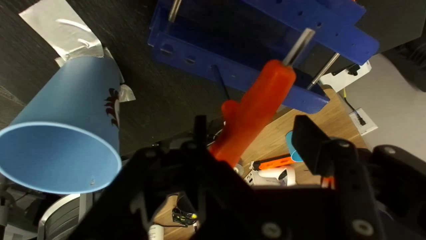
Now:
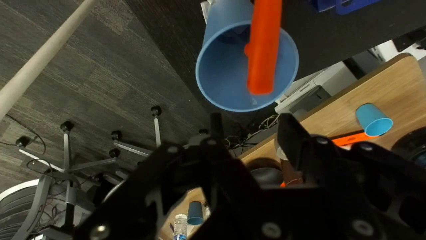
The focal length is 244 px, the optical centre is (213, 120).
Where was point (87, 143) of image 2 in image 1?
hidden
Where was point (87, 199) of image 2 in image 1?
[25, 216]
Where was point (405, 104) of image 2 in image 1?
[330, 130]
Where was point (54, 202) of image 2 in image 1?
out of view
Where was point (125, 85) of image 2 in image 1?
hidden
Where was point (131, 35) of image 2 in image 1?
hidden
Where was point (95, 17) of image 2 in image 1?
hidden
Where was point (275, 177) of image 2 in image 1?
hidden
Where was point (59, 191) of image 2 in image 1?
out of view
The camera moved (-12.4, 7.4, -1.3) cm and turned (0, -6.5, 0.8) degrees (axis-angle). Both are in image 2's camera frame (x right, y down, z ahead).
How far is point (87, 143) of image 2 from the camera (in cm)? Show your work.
Match in image 1: hidden, so can't triangulate
Depth ≈ 165.3 cm
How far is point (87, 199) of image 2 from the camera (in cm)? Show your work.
Match in image 1: (25, 216)
Lens distortion: small
Without the rotation = (25, 216) rotated by (0, 6.5, -0.8) degrees = (67, 211)
Disparity in x = 67 − 87 = -20 px
Pixels from centre = 67 − 213 = -146 px
Depth = (focal length × move right − pixels from centre × move ahead) / disparity = (244 × (-12.4) − (-146) × (-1.3)) / (-20) = (-3025.6 − 189.8) / (-20) = -3215.4 / (-20) = 160.8 cm
